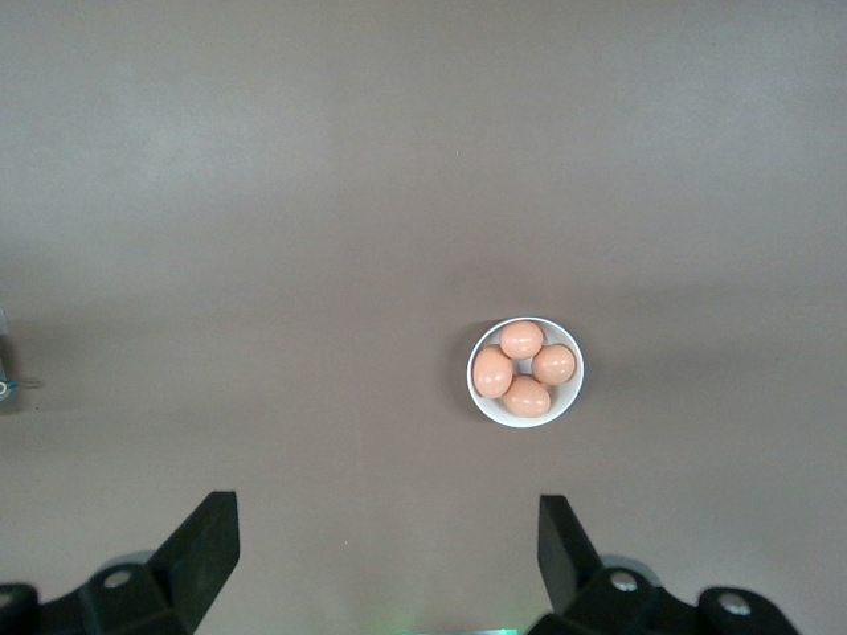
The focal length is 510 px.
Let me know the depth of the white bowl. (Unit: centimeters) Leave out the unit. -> 52.8
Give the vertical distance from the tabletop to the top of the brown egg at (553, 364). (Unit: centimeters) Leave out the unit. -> 5.1
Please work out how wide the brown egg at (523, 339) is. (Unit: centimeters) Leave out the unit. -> 4.2
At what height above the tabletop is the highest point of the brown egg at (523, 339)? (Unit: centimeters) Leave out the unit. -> 5.1
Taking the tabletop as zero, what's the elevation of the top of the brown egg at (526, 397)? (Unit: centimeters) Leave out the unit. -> 5.2
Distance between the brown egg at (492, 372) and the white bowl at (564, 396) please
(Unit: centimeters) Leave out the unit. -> 8.1
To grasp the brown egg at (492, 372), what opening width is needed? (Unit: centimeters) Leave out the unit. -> 4.0
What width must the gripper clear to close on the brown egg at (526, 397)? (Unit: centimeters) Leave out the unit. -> 4.4
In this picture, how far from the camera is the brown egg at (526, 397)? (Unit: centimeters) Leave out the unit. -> 51.9
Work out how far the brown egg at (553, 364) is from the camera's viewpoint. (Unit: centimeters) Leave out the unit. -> 51.2
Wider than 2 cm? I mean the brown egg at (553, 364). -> Yep
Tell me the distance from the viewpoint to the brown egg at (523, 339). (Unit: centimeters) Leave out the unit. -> 50.5
